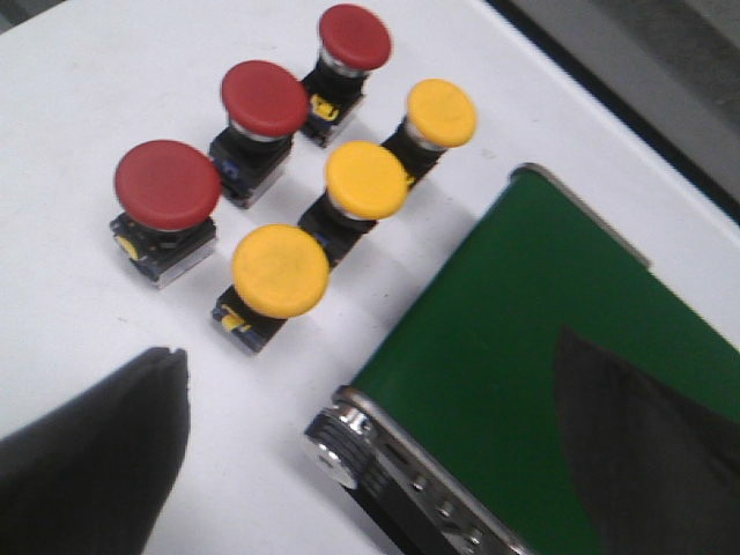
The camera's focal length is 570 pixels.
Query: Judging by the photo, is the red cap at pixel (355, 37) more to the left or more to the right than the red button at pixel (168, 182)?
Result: right
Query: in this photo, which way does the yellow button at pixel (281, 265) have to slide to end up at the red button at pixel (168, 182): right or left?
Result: left
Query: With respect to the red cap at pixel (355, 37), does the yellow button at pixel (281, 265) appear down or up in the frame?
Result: down
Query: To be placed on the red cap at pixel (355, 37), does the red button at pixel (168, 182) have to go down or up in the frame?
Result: up
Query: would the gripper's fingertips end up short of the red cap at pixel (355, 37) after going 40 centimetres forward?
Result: No.
